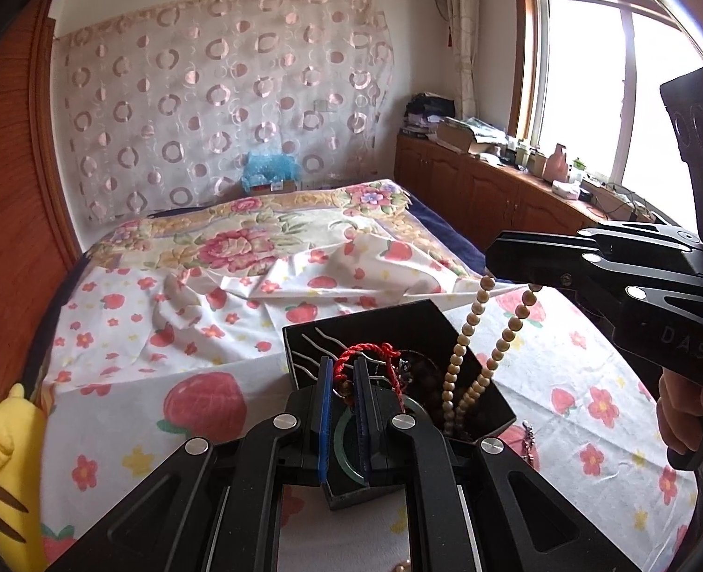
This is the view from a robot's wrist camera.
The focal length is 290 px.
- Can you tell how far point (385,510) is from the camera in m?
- 0.150 meters.
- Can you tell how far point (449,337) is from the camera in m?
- 0.216 meters.
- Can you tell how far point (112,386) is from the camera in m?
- 0.195 meters.
